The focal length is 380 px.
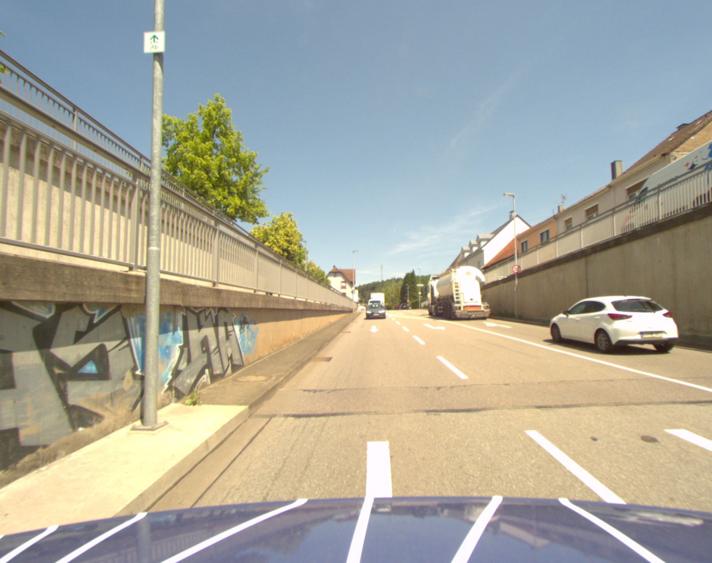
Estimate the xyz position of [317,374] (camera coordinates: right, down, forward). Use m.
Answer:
(-0.89, 2.21, 8.81)

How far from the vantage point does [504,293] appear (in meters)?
27.8

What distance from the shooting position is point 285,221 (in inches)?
1434

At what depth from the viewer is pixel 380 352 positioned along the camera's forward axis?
1274 cm

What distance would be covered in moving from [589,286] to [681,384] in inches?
429

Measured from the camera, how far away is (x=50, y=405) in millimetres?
3352

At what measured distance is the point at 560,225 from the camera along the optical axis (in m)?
34.2

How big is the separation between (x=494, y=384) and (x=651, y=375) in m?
3.61

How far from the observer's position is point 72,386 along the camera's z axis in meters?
3.62

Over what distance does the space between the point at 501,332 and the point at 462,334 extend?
2.14m

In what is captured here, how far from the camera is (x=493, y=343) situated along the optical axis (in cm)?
1428

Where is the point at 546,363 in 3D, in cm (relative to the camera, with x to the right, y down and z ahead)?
(498, 216, 957)

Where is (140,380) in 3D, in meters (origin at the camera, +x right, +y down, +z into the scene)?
(-2.61, 1.22, 4.63)

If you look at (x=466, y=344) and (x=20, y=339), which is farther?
(x=466, y=344)

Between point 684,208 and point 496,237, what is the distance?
143 ft

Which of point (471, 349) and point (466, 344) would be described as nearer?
point (471, 349)

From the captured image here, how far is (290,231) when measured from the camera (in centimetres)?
3506

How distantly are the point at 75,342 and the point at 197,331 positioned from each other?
96.3 inches

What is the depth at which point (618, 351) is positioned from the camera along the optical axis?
8.79 meters

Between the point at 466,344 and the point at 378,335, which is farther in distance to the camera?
the point at 378,335

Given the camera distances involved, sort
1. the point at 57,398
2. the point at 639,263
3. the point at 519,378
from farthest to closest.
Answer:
1. the point at 639,263
2. the point at 519,378
3. the point at 57,398

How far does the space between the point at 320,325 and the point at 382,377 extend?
1181 centimetres

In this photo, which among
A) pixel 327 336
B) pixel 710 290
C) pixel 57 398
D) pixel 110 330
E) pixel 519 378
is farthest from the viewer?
pixel 327 336
